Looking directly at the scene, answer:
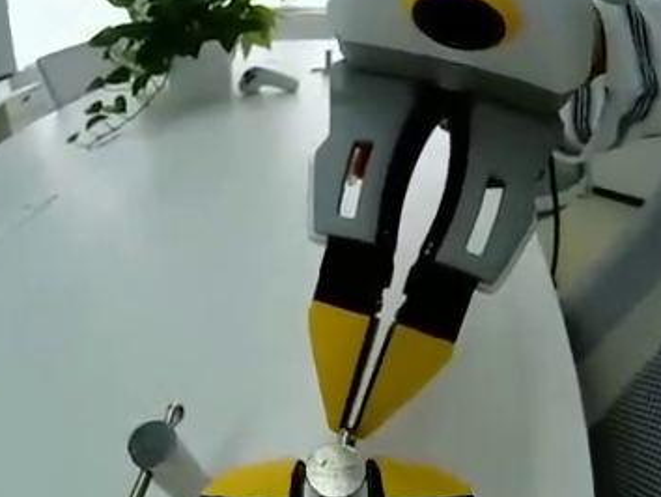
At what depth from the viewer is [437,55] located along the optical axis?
97 mm

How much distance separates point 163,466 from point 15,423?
160mm

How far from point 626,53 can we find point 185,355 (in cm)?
29.0

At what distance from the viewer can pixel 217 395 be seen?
0.663ft

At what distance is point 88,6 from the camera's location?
2269 millimetres

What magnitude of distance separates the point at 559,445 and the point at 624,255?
137 millimetres

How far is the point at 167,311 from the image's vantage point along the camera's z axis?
256 millimetres

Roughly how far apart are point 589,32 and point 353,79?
0.251 ft

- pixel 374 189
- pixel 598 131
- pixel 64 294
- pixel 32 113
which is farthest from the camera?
pixel 32 113

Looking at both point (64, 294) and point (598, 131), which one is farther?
point (64, 294)

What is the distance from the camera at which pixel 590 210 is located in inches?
67.21

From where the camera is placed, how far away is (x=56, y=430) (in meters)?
0.173

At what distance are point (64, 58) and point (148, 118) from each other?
0.702m

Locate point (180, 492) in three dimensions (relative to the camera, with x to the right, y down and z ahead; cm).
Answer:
(-5.8, 9.2, 12.2)

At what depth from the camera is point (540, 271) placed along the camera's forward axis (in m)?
0.286

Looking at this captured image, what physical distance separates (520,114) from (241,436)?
7.42 inches

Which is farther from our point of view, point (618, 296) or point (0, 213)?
point (0, 213)

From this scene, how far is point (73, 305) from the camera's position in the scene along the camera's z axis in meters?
0.261

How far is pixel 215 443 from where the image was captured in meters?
0.177

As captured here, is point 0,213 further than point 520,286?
Yes

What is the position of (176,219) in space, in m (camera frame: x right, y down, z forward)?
(-0.146, -0.030, 0.356)

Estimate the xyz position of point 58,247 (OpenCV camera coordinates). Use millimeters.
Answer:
(-271, -8, 328)

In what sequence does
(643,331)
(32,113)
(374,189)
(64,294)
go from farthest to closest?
(32,113), (64,294), (643,331), (374,189)
